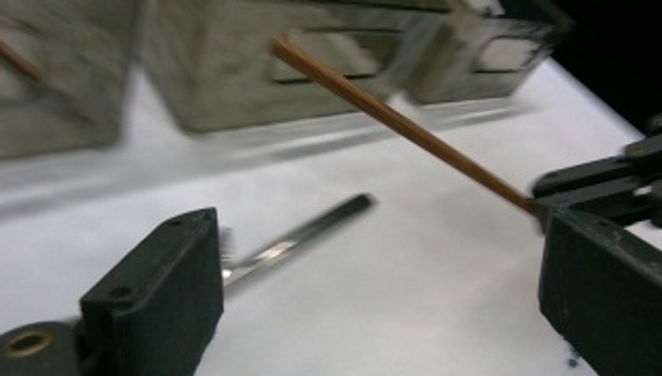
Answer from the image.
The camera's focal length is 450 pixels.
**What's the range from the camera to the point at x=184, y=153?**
21.5 cm

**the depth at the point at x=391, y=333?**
19.3 cm

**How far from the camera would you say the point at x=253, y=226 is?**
20.2 cm

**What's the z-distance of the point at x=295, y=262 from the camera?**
19.8 cm

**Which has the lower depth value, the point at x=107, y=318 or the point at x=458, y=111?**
the point at x=107, y=318

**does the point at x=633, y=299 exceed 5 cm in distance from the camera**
yes

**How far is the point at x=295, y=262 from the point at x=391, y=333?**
5.2 cm

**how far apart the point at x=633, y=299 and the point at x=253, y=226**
15.5 cm

